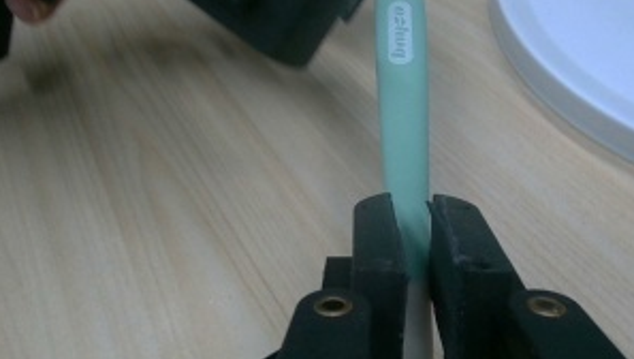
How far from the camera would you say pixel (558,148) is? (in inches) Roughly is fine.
About 6in from the camera.

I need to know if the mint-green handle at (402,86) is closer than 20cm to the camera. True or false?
true

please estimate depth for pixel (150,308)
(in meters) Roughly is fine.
That's 0.14m.

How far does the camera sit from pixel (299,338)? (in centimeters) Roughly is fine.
About 6cm.

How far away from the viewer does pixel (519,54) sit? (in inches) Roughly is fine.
7in.

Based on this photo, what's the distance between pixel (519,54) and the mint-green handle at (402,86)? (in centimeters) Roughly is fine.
Roughly 8cm in a straight line.

